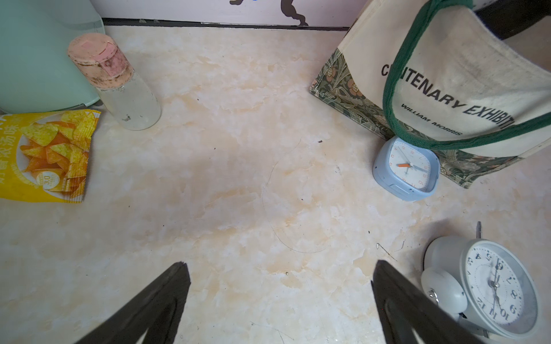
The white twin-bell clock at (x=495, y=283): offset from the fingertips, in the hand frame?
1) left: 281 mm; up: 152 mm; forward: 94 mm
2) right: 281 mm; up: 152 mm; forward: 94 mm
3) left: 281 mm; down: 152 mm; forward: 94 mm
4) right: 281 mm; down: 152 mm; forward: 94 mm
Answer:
4
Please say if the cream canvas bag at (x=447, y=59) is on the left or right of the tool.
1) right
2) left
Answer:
1
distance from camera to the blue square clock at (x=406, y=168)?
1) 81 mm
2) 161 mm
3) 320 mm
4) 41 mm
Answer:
3
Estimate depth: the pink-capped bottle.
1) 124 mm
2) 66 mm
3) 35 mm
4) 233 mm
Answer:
4
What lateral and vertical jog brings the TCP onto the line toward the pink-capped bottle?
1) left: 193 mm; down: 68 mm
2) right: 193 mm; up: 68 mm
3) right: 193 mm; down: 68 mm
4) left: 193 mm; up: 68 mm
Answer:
4
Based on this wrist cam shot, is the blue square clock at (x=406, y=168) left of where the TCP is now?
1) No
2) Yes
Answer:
1
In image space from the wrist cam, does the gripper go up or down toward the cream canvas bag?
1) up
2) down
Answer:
1
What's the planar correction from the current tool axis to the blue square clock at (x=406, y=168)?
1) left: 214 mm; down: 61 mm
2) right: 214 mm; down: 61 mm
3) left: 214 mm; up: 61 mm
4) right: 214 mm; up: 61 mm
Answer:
2
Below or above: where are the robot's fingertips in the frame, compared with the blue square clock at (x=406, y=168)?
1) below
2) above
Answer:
1
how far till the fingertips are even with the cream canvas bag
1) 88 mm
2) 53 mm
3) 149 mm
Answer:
3
